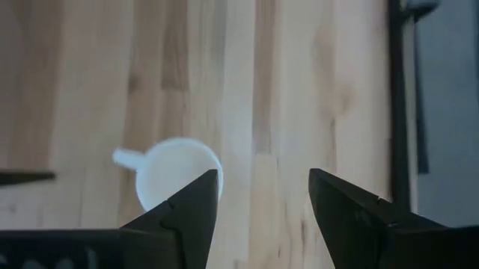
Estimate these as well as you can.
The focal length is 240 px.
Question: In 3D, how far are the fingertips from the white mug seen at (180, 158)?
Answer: about 155 millimeters

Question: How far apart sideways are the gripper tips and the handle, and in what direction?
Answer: 127 millimeters to the left

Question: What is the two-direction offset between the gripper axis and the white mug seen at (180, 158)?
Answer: 71 millimeters to the left, then 53 millimeters down

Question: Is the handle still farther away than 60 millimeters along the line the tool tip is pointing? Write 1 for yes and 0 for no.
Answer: 1

